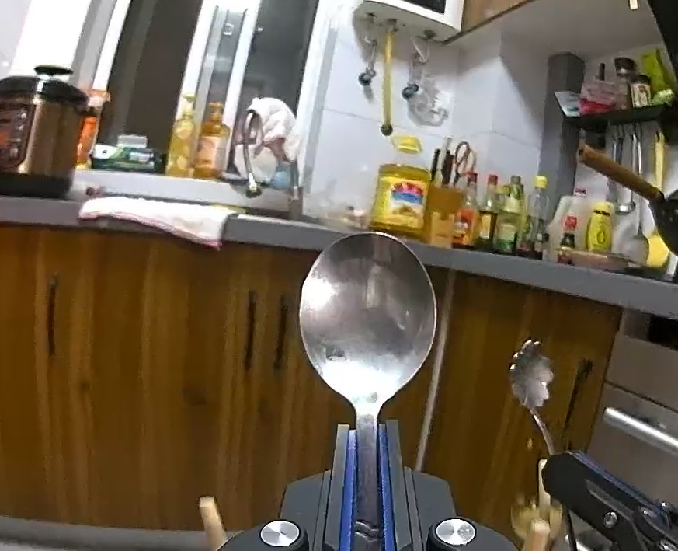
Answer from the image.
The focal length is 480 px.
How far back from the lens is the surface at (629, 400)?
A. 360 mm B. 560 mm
B.
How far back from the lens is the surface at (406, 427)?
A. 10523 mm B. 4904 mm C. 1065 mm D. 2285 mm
C.
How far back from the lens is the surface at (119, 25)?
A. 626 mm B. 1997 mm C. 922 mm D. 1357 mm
D.
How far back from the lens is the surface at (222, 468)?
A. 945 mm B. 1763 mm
A.
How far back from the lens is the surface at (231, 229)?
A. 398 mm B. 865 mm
B.
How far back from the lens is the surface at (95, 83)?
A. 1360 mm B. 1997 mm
A.
